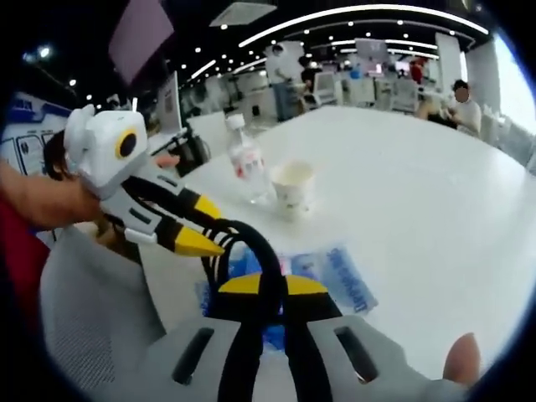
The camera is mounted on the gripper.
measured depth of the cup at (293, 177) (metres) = 0.29
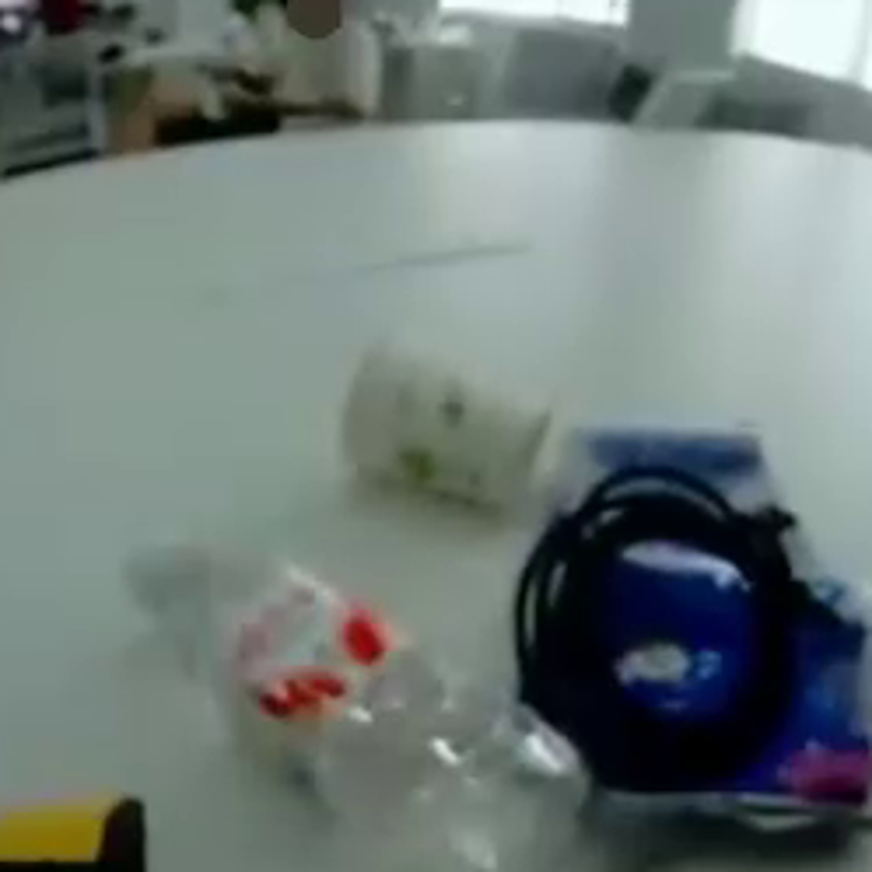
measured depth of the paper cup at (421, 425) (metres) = 0.32
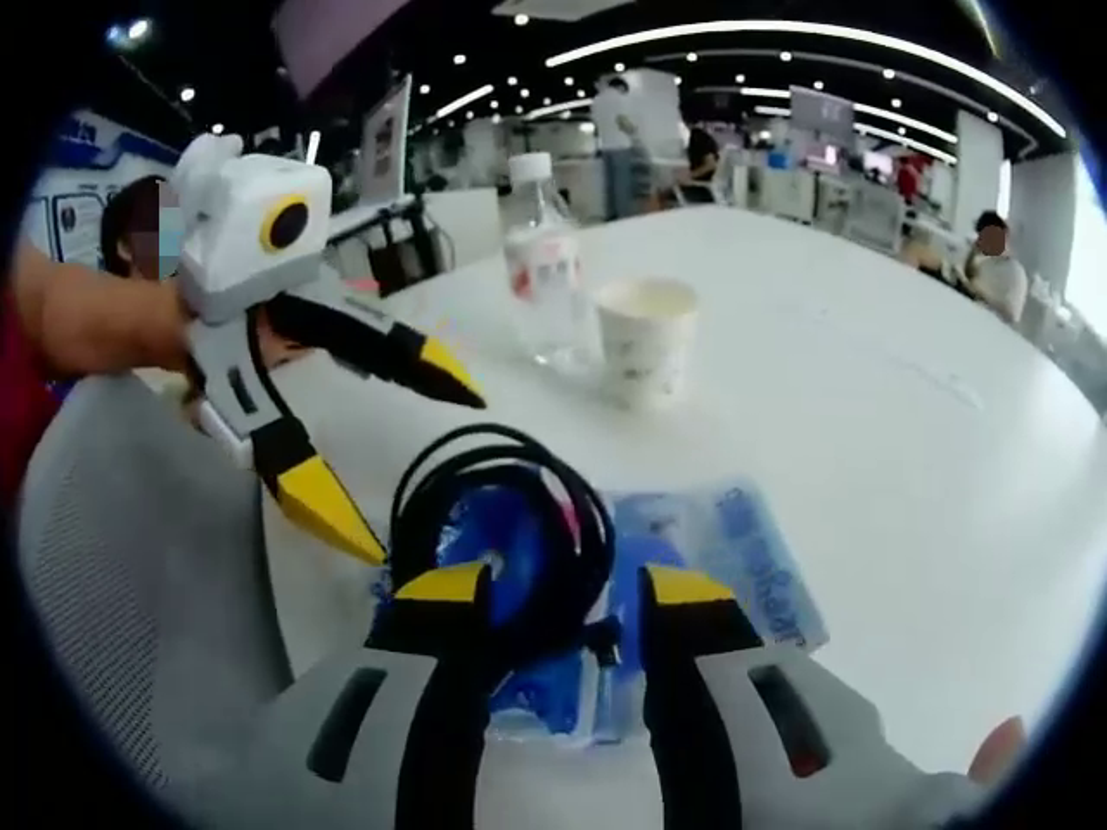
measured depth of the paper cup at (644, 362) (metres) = 0.23
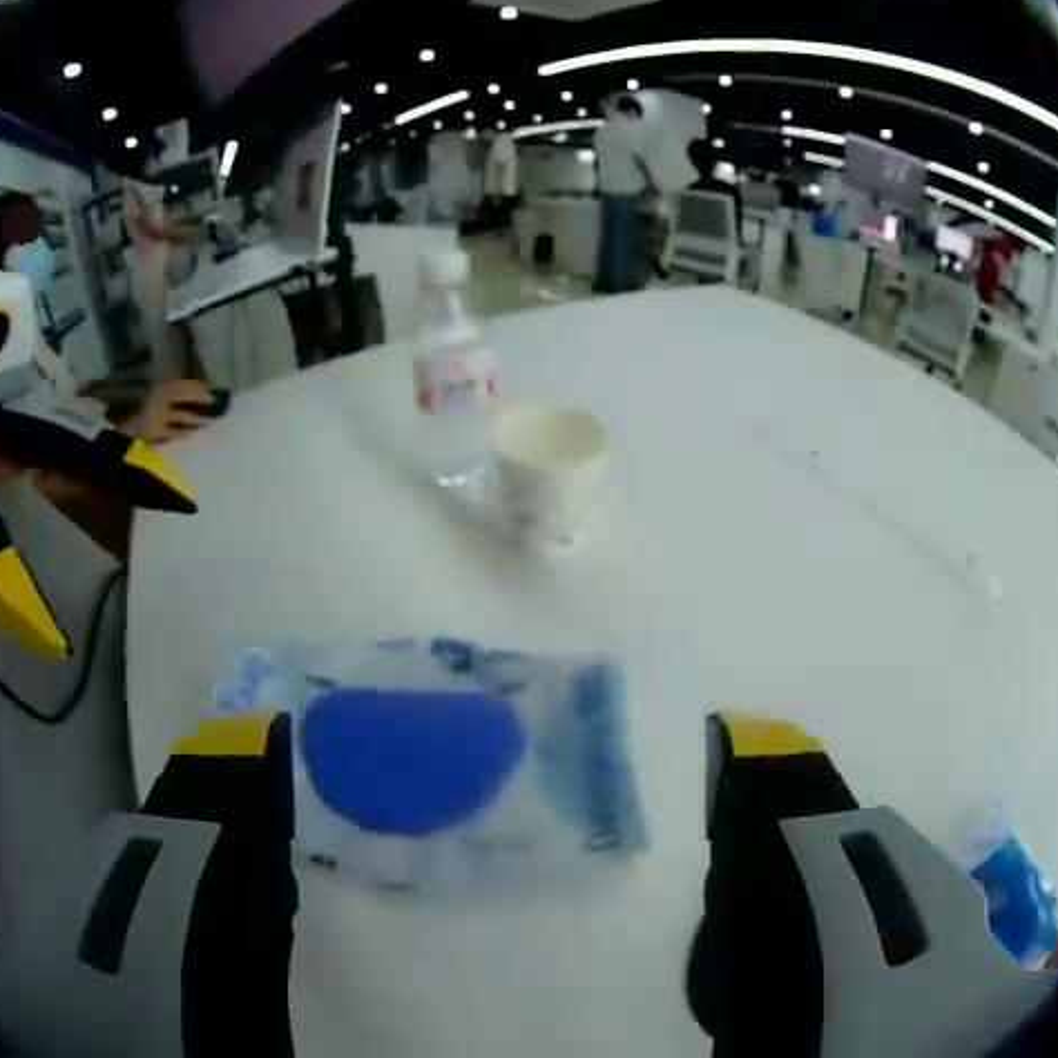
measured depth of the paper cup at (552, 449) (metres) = 0.28
